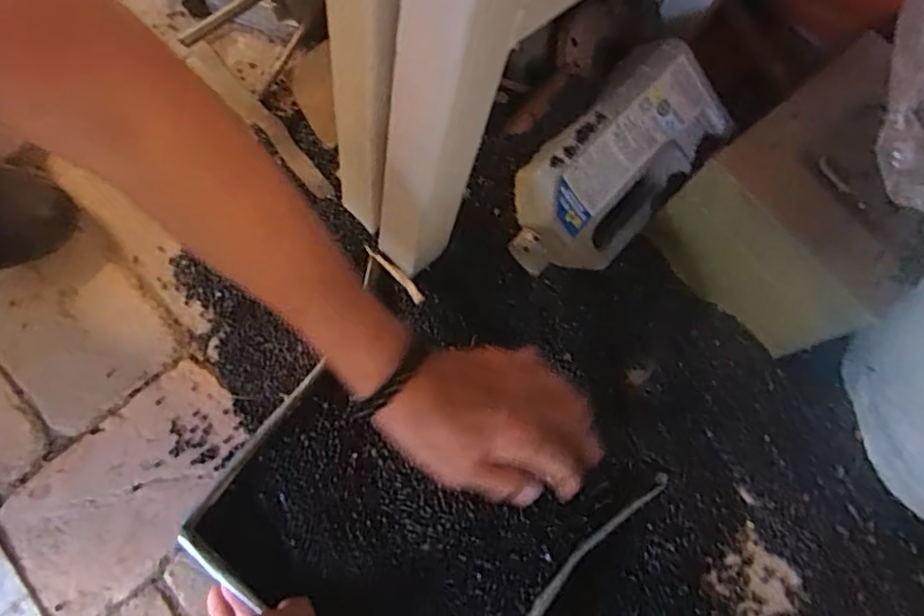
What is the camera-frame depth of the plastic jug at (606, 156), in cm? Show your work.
Edge pixels: (702, 69), (518, 262)
Actual size across the line of sight ≈ 22.0 cm
Size in the image = √((702 − 518)² + (262 − 69)²) = 267 px
Focal length ≈ 620 px
Distance from the camera = focal length × actual size ÷ size in the image = 620 × 22.0 ÷ 267 = 51.1 cm
